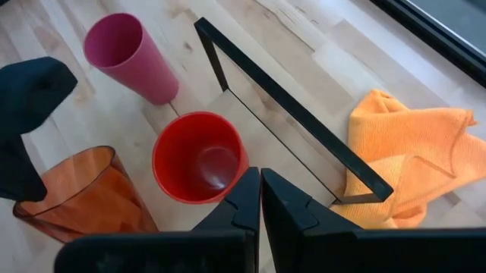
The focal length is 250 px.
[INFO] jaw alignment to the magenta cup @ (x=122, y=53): 17.5 cm to the left, 4.3 cm up
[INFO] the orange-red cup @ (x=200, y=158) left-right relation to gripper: Left
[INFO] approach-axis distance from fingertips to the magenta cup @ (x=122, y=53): 26.1 cm
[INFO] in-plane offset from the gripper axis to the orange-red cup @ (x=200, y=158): 6.3 cm to the left, 8.2 cm down
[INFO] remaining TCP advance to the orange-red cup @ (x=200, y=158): 18.7 cm
